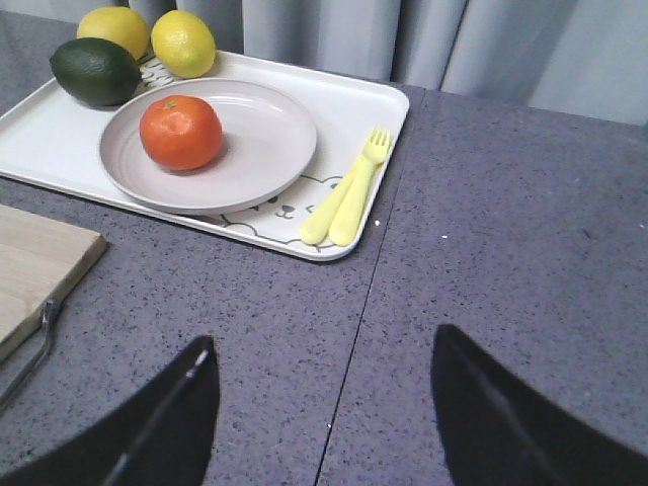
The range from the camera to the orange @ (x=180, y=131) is 0.424 metres.
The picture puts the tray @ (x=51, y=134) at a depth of 0.498 metres.
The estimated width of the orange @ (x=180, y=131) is 0.069 metres.
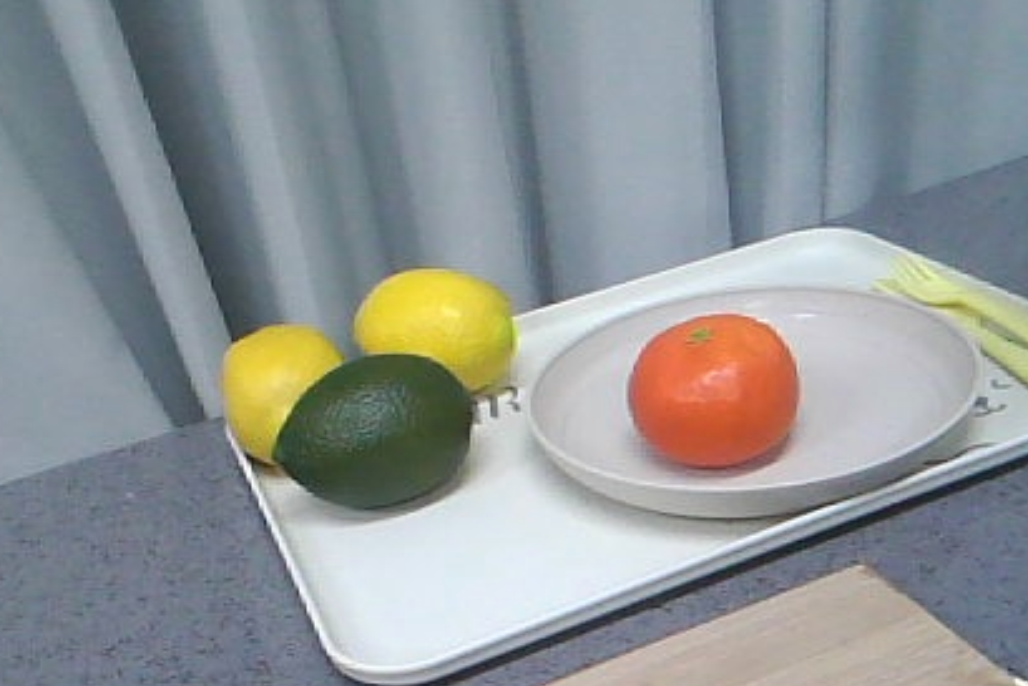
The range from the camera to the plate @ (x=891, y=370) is 0.579 metres.
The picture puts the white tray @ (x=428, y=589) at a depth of 0.487 metres.
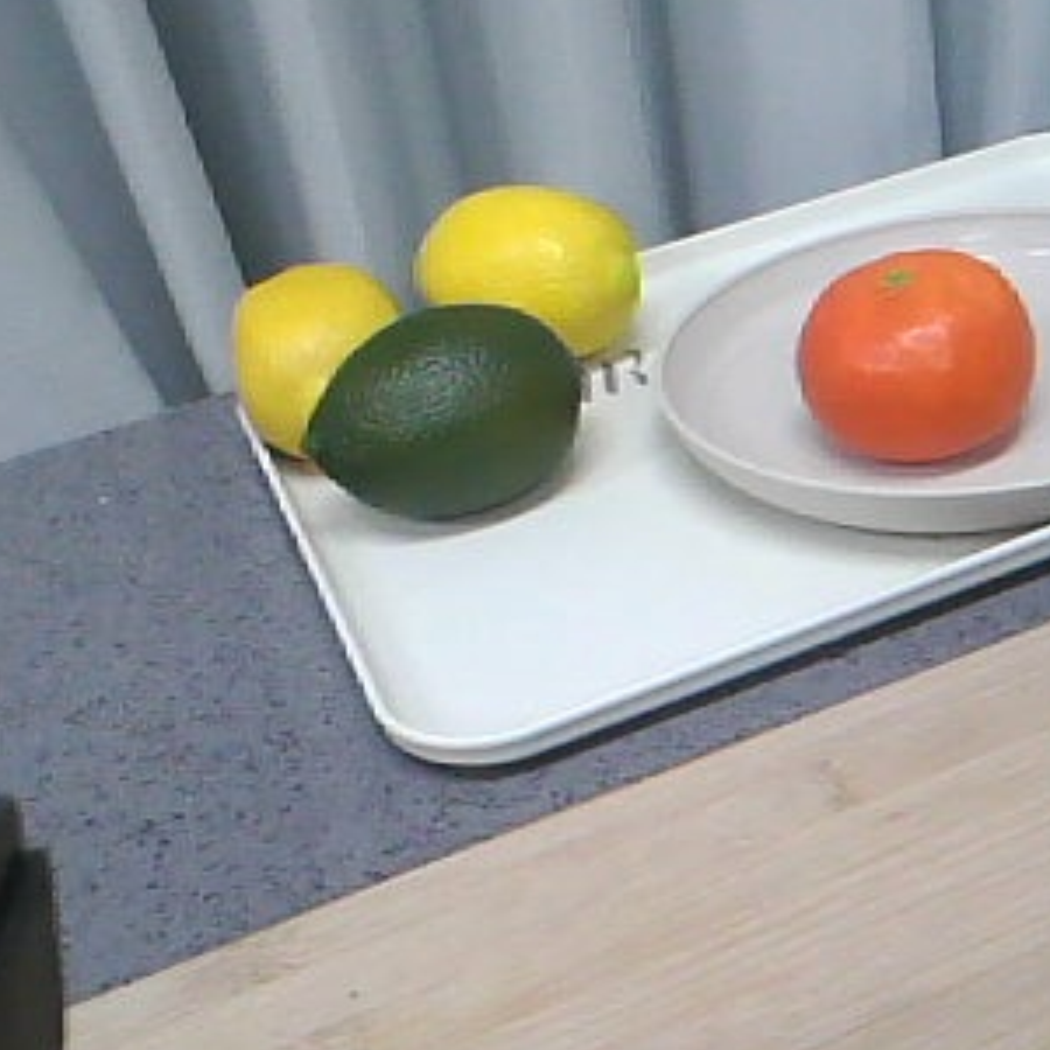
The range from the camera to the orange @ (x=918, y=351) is 0.493 metres.
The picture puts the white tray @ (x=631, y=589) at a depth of 0.496 metres.
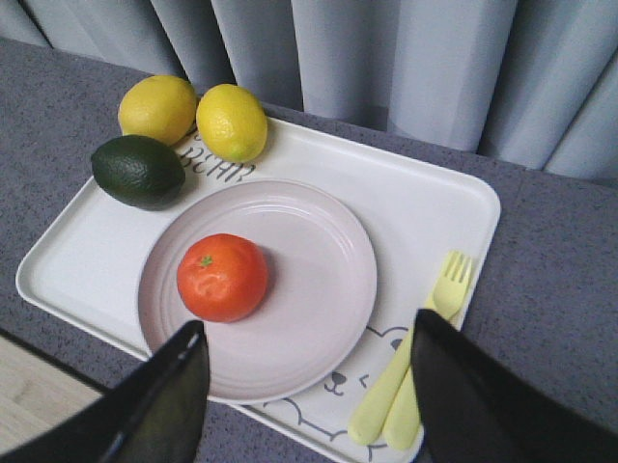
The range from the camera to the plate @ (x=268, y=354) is 0.377 metres.
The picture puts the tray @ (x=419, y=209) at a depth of 0.428 metres.
